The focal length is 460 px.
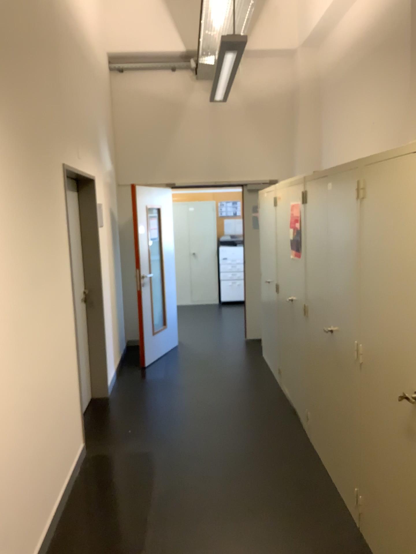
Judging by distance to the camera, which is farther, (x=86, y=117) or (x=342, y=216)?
(x=86, y=117)

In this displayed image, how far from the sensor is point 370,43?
386 centimetres

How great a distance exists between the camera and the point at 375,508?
2154mm

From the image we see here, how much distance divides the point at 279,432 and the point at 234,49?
116 inches

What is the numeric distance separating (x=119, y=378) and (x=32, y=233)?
282cm

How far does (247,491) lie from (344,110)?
3.63 meters

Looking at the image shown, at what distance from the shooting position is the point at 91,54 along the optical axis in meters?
4.18

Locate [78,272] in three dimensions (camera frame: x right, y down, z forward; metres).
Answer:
(-1.06, 0.01, 3.83)

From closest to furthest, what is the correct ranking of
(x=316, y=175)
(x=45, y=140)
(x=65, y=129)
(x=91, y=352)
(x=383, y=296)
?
(x=383, y=296) → (x=45, y=140) → (x=316, y=175) → (x=65, y=129) → (x=91, y=352)

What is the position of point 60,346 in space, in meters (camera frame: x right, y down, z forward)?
(-0.87, 0.45, 2.76)

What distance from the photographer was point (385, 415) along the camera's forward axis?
6.52 ft

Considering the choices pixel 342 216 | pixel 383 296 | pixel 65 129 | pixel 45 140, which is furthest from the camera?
pixel 65 129

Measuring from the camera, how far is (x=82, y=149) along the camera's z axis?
365cm

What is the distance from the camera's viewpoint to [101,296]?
14.9 ft

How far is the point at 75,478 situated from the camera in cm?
297

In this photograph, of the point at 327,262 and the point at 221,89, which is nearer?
the point at 327,262

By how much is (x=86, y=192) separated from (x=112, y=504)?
256 cm

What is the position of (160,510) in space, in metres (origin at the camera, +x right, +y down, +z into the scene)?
(-0.26, 1.36, 2.63)

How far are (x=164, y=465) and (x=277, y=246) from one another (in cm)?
209

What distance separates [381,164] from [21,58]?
178cm

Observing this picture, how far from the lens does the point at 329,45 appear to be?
16.2 ft

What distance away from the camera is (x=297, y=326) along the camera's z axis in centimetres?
363

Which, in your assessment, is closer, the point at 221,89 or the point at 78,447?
the point at 78,447
